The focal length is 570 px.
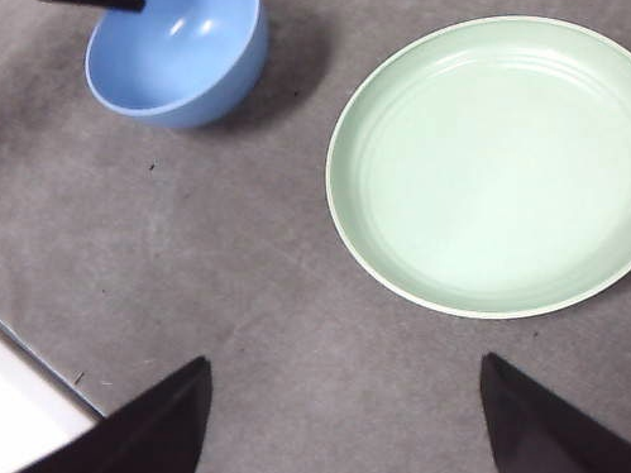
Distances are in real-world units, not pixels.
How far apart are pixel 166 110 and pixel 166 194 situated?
7.1 cm

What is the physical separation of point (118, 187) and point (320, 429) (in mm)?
242

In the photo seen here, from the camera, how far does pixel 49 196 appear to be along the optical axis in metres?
0.46

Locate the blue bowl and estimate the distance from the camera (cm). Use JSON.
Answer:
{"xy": [177, 42], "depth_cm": 46.7}

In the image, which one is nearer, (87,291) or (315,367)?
(315,367)

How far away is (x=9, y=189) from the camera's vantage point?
0.47 meters

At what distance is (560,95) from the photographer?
0.35 metres

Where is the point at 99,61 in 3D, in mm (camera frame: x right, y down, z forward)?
(-157, -128, 427)

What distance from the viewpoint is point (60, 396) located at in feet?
1.25

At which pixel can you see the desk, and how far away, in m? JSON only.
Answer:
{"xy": [248, 264], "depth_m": 0.379}

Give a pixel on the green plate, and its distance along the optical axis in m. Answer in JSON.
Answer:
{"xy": [506, 163], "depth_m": 0.345}

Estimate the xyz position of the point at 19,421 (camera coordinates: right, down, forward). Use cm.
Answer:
(-19.2, 12.1, 38.3)

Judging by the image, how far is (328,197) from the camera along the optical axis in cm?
35.1

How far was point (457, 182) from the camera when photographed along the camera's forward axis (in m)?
0.35

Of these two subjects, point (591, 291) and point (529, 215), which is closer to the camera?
point (591, 291)

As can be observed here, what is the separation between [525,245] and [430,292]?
0.06 m

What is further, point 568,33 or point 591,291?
point 568,33

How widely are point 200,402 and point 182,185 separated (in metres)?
0.32

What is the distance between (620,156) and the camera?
32.3 centimetres

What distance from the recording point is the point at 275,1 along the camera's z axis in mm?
471
